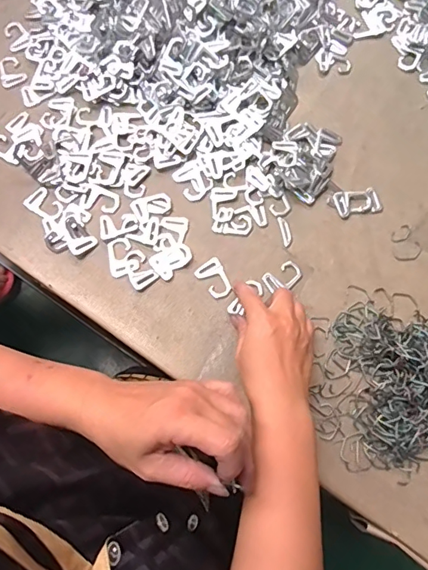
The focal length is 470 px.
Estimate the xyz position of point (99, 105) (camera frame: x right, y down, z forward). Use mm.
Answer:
(-138, -216, 560)

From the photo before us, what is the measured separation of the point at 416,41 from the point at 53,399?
608 mm

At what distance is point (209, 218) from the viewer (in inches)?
20.63

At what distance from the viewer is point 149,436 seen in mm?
314

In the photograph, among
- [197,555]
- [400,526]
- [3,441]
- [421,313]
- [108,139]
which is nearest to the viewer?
[3,441]

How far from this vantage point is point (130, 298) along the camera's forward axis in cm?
49.3

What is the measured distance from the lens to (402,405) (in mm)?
457

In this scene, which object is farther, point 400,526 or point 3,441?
point 400,526

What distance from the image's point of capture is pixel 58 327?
1.412 m

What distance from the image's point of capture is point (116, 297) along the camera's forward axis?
1.617 ft

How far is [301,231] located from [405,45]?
0.305m

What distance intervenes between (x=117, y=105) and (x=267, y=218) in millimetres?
230

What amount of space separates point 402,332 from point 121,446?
0.307 meters

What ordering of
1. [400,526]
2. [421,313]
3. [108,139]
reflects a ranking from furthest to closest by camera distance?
[108,139] → [421,313] → [400,526]

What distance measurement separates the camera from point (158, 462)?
0.327m

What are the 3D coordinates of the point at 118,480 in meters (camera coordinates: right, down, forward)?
(-0.071, 0.145, 0.349)

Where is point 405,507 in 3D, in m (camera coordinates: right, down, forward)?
(0.183, 0.213, 0.447)

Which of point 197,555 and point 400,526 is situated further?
point 400,526

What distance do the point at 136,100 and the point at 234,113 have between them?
12.1cm

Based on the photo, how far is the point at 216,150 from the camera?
54.3 centimetres

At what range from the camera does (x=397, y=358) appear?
0.468 m

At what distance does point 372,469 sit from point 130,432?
0.855 feet

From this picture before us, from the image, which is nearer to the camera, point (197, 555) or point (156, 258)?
point (197, 555)
